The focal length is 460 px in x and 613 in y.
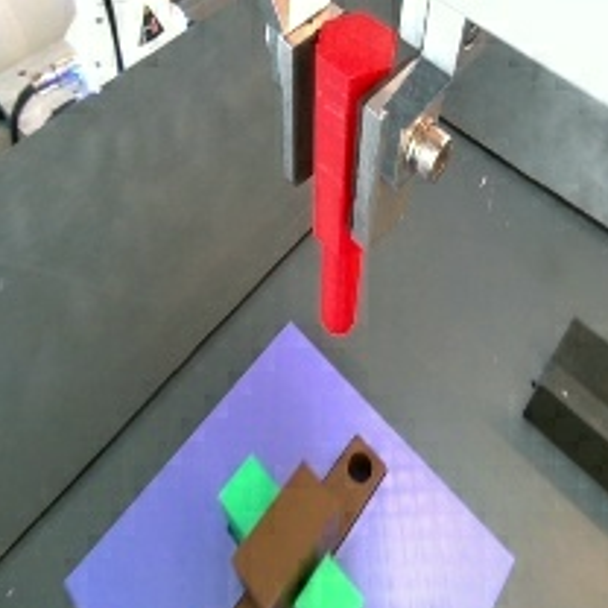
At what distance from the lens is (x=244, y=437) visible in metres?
0.378

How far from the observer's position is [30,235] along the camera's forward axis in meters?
0.387

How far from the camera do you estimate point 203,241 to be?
473mm

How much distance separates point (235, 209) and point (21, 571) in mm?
309

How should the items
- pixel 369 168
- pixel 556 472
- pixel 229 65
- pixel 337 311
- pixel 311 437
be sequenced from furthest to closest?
pixel 229 65
pixel 556 472
pixel 311 437
pixel 337 311
pixel 369 168

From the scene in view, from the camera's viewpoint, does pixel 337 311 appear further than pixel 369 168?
Yes

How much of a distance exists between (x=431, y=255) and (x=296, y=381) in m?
0.221

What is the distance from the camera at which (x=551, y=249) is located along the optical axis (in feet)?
1.737

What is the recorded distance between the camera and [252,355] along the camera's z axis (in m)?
0.475

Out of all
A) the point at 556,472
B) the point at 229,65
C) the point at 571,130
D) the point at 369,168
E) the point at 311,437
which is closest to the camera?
the point at 369,168

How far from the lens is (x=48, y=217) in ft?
1.294

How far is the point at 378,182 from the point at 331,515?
0.189 m

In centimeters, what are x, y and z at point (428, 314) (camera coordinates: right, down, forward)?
(13.4, 0.8, 49.2)

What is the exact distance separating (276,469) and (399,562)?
0.105 meters

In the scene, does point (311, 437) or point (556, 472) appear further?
point (556, 472)

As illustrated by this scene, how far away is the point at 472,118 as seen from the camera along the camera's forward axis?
0.610 metres

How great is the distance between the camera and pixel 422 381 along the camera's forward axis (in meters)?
0.457

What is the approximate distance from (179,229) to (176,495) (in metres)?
0.197

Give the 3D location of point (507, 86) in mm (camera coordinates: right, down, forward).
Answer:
(266, -214, 583)

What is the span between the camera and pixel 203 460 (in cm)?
37.0

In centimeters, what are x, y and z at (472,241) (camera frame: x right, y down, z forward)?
(20.0, -5.6, 53.7)

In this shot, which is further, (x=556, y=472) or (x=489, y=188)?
(x=489, y=188)

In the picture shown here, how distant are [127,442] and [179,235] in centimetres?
15.7
